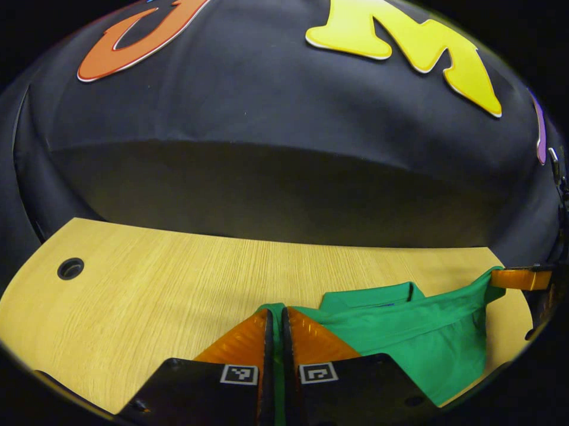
- distance camera to the spot at pixel (399, 284): 21 cm
- depth to the spot at pixel (335, 267): 24 cm
- wooden table in frame: YES
